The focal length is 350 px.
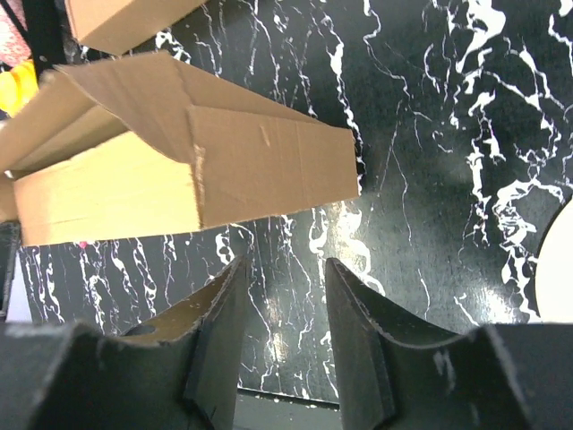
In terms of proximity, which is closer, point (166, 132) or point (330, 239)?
point (166, 132)

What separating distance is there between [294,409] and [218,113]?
1.201 ft

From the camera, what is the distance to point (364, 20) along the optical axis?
1.054 feet

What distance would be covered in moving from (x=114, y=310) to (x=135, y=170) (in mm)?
456

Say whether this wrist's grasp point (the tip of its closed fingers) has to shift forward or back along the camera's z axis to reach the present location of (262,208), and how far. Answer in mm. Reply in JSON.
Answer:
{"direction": "forward", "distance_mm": 54}

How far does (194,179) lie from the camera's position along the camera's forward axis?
0.167m

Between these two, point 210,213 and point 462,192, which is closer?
point 210,213

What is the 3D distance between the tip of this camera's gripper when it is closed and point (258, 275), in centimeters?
27.4

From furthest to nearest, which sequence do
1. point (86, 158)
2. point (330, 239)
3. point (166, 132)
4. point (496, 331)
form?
point (330, 239) > point (86, 158) > point (166, 132) > point (496, 331)

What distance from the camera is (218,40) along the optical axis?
15.86 inches

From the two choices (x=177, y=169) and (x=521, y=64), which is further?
(x=521, y=64)

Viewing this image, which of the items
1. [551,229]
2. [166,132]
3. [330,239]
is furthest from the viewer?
[330,239]

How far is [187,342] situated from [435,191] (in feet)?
0.954

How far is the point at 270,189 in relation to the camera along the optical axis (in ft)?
0.690

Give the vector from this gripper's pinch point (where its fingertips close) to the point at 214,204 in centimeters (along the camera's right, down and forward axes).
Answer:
(-3.6, -2.6, 2.5)

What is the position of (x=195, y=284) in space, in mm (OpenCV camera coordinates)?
(-126, 88, 469)

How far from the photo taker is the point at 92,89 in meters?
0.138

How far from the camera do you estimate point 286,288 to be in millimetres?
399

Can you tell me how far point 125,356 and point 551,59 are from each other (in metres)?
0.335

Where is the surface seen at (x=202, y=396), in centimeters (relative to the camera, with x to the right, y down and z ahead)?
(-1.8, 3.6, 7.0)

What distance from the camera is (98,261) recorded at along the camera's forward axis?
1.866 feet

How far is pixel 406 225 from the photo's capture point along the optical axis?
32.7cm

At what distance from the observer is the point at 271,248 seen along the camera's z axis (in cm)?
40.2

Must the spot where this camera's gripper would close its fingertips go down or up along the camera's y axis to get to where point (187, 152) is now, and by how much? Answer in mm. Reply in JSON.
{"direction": "up", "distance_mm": 50}

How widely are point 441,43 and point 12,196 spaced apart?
0.400 metres

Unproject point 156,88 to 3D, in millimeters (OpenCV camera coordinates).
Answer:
(-61, -60, 159)

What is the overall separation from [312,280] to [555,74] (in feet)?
0.903
